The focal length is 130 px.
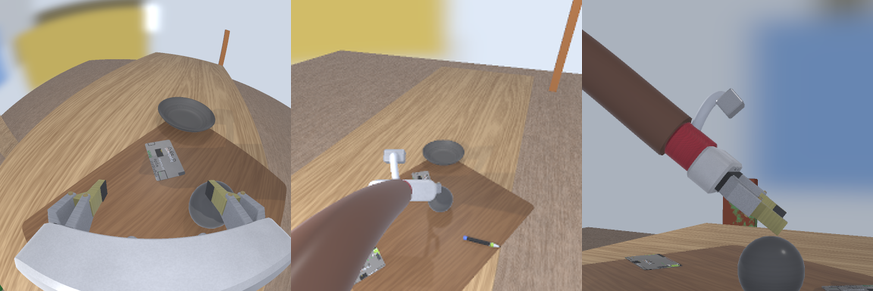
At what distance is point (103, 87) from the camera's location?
1.526ft

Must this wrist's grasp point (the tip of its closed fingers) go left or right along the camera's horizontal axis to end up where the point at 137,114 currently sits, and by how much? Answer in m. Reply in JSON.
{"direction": "left", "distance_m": 0.034}

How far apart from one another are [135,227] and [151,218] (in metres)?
0.03

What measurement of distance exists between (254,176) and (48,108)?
2.77 m

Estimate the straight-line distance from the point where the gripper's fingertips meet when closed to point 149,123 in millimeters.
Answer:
209

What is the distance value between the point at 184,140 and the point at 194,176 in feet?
0.29

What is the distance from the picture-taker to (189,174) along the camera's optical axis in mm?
223

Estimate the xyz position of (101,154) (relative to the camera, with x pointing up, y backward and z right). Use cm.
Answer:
(-1.7, -25.2, -8.5)

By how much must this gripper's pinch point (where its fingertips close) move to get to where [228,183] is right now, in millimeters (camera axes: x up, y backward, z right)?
(-25, -74, 142)

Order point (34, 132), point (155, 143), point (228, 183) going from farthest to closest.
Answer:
point (34, 132) → point (155, 143) → point (228, 183)

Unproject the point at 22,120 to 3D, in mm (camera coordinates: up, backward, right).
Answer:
(484, -1762, -2351)

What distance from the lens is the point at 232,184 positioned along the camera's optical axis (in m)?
0.20

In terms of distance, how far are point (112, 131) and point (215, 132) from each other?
0.819ft

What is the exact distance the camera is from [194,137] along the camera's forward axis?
11.22 inches

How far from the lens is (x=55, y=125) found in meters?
0.32

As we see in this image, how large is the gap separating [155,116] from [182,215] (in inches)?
9.58

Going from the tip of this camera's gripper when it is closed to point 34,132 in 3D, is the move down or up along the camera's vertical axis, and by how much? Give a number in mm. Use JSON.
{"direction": "up", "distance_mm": 83}

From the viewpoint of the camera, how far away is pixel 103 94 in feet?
1.39

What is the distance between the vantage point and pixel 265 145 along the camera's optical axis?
4.528ft

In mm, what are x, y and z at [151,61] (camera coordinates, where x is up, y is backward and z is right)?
(558, -765, 40)

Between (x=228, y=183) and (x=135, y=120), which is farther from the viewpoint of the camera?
(x=135, y=120)

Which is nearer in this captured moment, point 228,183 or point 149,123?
point 228,183

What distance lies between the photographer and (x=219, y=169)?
0.23 metres

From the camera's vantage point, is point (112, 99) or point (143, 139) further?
point (112, 99)

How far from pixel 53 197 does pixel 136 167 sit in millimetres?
164

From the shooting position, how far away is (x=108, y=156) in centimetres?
24.8

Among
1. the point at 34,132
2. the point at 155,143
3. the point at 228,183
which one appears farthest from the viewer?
the point at 34,132
